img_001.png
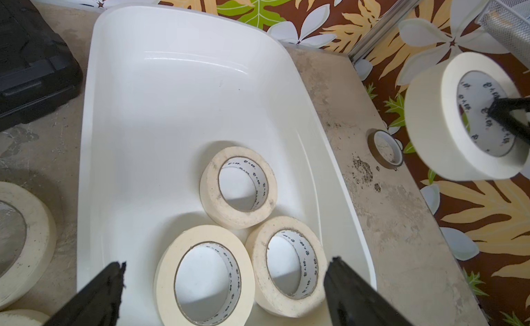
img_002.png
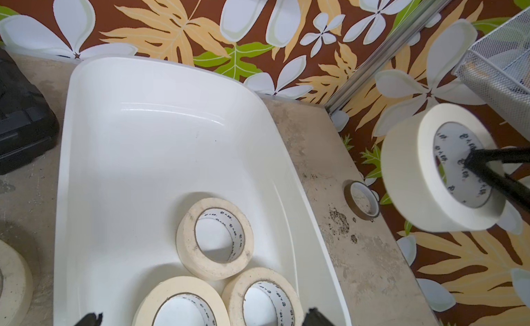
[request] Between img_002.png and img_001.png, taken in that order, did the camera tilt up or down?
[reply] down
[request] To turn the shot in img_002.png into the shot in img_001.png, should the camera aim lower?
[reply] yes
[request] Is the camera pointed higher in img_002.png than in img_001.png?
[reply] yes
